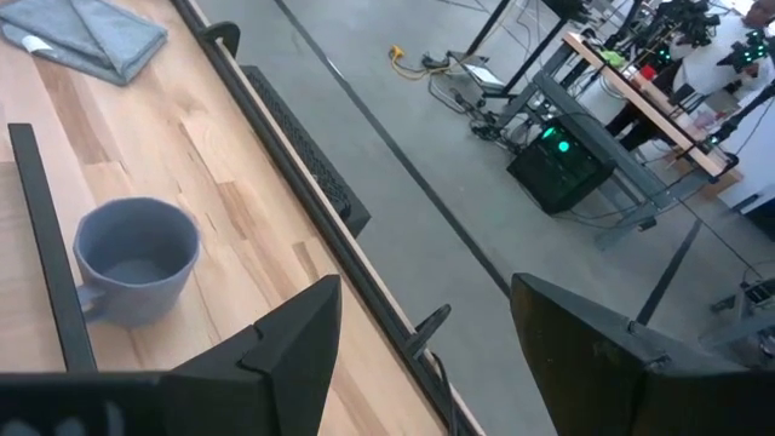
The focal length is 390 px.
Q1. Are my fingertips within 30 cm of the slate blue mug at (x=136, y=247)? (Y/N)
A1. N

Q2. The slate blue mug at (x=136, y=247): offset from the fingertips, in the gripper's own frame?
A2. 24.8 cm to the left, 9.7 cm down, 23.8 cm forward

